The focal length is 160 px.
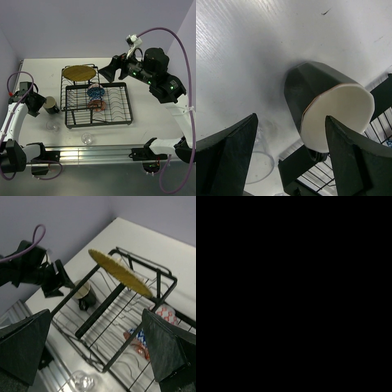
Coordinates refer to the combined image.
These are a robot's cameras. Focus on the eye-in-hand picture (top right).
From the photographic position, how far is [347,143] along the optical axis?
0.268 ft

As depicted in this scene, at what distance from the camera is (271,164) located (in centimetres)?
32.1

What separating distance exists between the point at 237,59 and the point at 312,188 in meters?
0.335

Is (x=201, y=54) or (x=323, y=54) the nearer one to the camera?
(x=201, y=54)

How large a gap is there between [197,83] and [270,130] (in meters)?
0.135

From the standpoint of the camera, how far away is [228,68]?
0.214 meters

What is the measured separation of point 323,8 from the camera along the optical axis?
0.693ft

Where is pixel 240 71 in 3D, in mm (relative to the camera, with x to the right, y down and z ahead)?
(-73, -37, 220)

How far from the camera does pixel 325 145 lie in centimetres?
17.5

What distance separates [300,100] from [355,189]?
0.099 metres

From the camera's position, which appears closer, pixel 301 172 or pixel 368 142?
pixel 368 142

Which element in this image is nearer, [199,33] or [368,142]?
[368,142]

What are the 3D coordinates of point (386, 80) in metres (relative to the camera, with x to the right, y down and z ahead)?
(0.160, -0.030, 0.273)

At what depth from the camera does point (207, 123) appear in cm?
24.2

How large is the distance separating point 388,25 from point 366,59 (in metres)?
0.060

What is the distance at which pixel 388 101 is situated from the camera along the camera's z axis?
0.796 ft

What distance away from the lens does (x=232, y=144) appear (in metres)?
0.094
